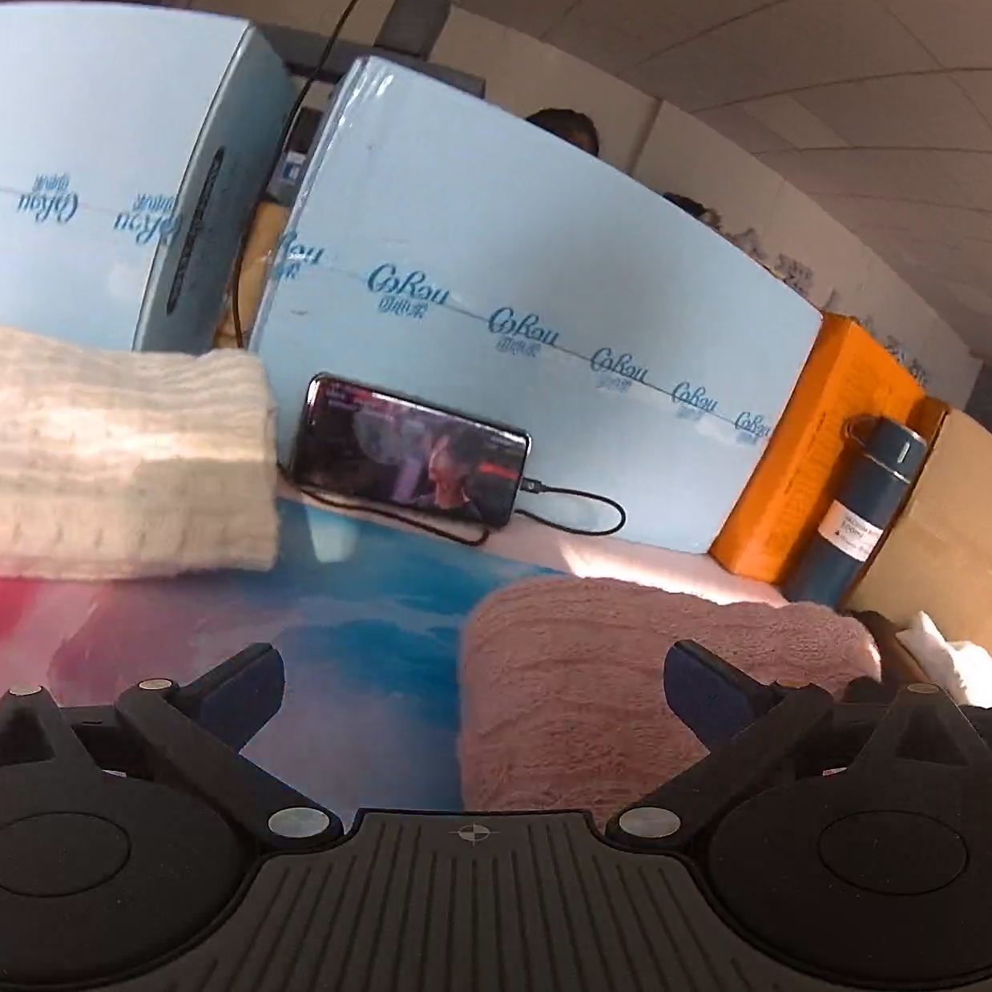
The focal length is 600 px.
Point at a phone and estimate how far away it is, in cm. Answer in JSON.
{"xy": [369, 444], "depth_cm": 39.5}
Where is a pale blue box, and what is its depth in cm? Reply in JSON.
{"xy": [467, 263], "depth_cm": 37.8}
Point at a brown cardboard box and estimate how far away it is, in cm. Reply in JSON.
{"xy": [984, 549], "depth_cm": 54.7}
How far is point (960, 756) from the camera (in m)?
0.064
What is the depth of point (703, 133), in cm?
358.5
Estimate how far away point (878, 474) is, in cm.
51.5
